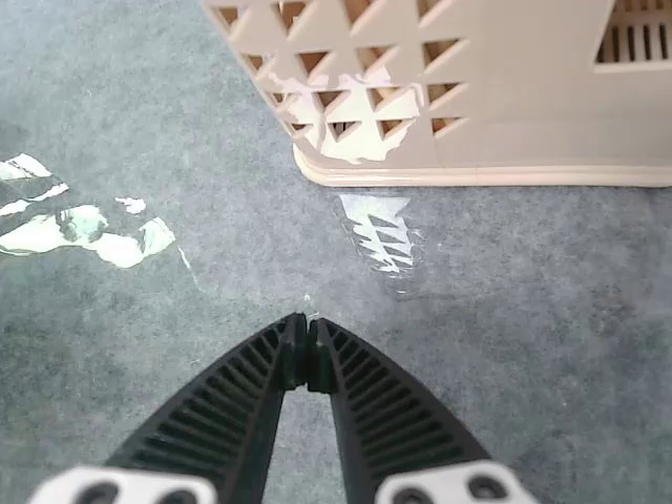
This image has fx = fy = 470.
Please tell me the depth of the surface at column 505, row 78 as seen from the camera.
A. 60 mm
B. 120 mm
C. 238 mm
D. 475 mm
B
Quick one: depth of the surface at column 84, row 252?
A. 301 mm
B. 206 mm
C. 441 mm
B
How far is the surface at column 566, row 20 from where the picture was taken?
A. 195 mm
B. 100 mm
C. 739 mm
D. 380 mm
B
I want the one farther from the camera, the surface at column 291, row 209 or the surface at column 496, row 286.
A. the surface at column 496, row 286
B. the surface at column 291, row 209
B
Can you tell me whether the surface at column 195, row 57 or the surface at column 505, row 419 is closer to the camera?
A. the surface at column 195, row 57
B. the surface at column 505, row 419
B
